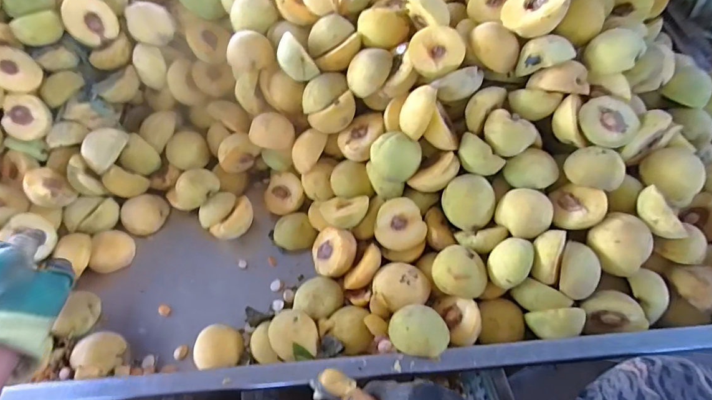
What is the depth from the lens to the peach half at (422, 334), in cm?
42.0
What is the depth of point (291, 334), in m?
0.44
